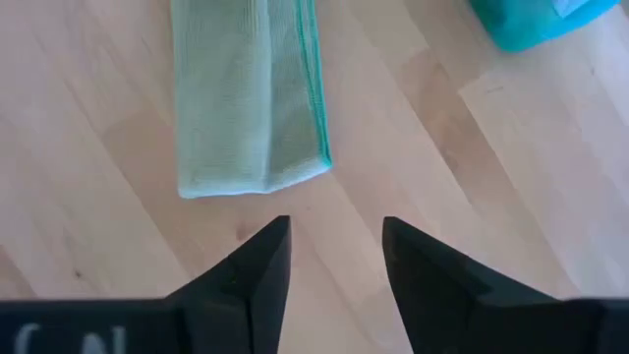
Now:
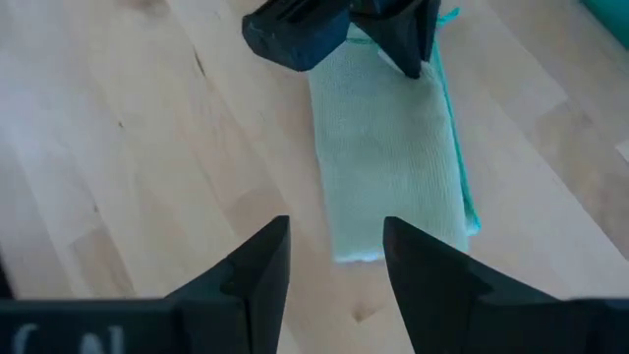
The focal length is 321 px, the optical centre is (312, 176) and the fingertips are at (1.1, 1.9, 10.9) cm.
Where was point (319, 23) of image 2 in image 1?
out of view
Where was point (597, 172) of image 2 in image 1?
[444, 112]
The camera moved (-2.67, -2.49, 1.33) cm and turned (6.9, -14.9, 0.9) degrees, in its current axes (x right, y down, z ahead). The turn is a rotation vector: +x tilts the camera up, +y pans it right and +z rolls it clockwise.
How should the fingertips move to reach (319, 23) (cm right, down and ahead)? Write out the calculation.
Match in image 1: out of view, so can't triangulate
Depth by eye ≈ 14.6 cm
Right of the camera = (x − centre x) × depth / focal length = (319 − 312) × 14.6 / 321 = 0.3 cm
Down from the camera = (y − centre y) × depth / focal length = (23 − 176) × 14.6 / 321 = -7.0 cm
From the fingertips = (right, down, depth) − fingertips = (0.3, -7.0, 14.6) − (1.1, 1.9, 10.9) = (-0.8, -8.9, 3.7) cm
If I closed now, would that point be between the fingertips? no
